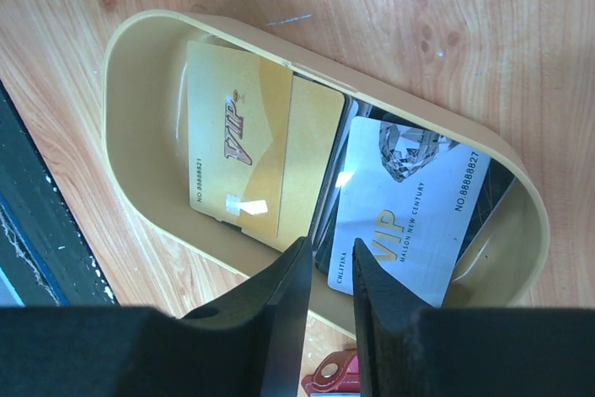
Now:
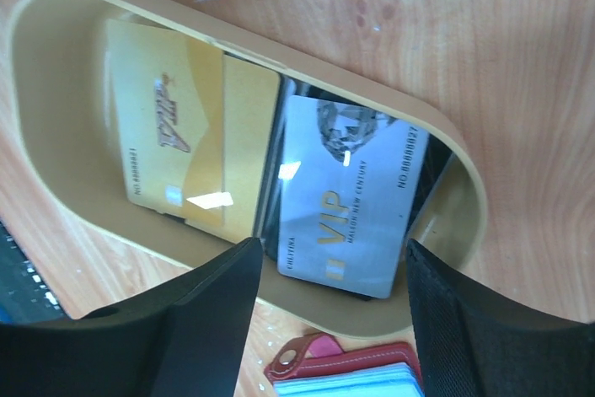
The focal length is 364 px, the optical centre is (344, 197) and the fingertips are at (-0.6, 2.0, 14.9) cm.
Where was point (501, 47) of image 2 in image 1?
[568, 76]
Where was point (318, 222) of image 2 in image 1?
[371, 240]
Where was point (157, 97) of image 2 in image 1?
[227, 112]
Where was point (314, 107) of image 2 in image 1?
[377, 128]
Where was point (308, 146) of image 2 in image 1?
[368, 165]
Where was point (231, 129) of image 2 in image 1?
[293, 145]
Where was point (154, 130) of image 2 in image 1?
[221, 142]
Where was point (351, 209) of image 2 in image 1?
[405, 229]
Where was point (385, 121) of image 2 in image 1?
[447, 145]
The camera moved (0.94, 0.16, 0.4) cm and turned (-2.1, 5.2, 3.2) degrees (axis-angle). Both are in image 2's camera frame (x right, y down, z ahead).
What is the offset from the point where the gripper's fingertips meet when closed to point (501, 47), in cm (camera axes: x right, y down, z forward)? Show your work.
Same point in image 1: (568, 76)
Lens distortion: small
With the camera's turn undone = (568, 76) rotated by (2.1, -5.2, -3.2) degrees = (520, 56)
Shift in x = 520 - 501 = 19 px
Pixels from centre = 520 - 344 = 176 px
Depth = (focal length * move right - pixels from centre * move ahead) / shift = (364 * 0.94 - 176 * 0.4) / 19 = (342.16 - 70.4) / 19 = 271.76 / 19 = 14.3 cm
Right of the camera: about 6.3 cm
Down from the camera: about -6.0 cm
From the fingertips = (right, down, depth) - fingertips = (6.3, -6.0, 14.3) - (-0.6, 2.0, 14.9) = (6.9, -8.0, -0.6) cm
Between the fingers? no
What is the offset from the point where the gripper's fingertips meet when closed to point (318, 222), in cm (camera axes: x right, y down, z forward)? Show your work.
Same point in image 1: (371, 240)
Lens distortion: small
With the camera's turn undone = (371, 240) rotated by (2.1, -5.2, -3.2) degrees = (340, 226)
Shift in x = 340 - 318 = 22 px
Pixels from centre = 340 - 344 = -4 px
Depth = (focal length * move right - pixels from centre * move ahead) / shift = (364 * 0.94 - (-4) * 0.4) / 22 = (342.16 - (-1.6)) / 22 = 343.76 / 22 = 15.6 cm
Right of the camera = (x - centre x) * depth / focal length = (318 - 344) * 15.6 / 364 = -1.1 cm
Down from the camera = (y - centre y) * depth / focal length = (222 - 197) * 15.6 / 364 = 1.1 cm
From the fingertips = (right, down, depth) - fingertips = (-1.1, 1.1, 15.6) - (-0.6, 2.0, 14.9) = (-0.5, -0.9, 0.7) cm
Between the fingers? maybe
